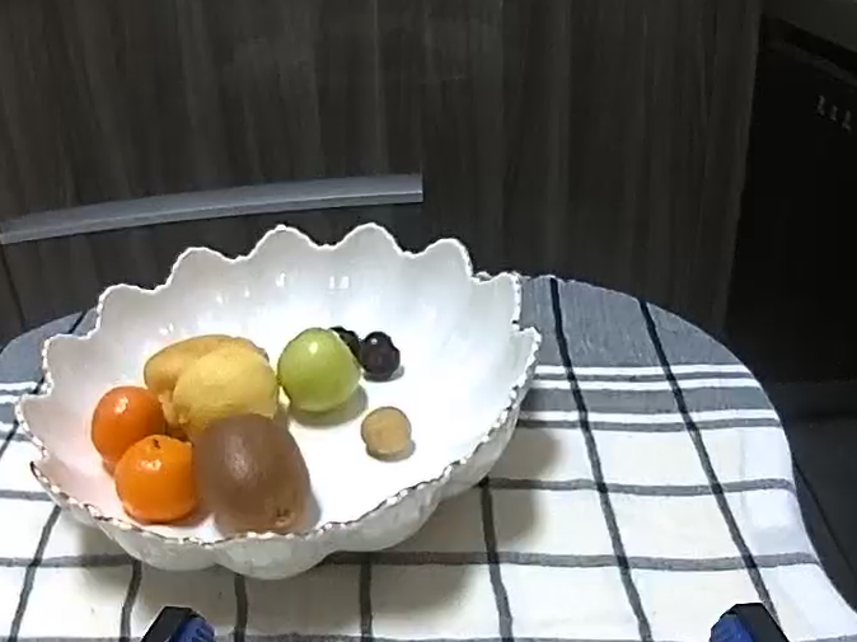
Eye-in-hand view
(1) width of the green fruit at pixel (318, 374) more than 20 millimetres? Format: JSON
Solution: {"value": true}
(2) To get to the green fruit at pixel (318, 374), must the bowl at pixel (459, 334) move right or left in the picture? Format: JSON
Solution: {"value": "left"}
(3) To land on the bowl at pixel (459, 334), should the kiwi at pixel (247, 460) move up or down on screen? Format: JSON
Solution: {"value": "up"}
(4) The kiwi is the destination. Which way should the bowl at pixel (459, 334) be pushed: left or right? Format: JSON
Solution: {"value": "left"}
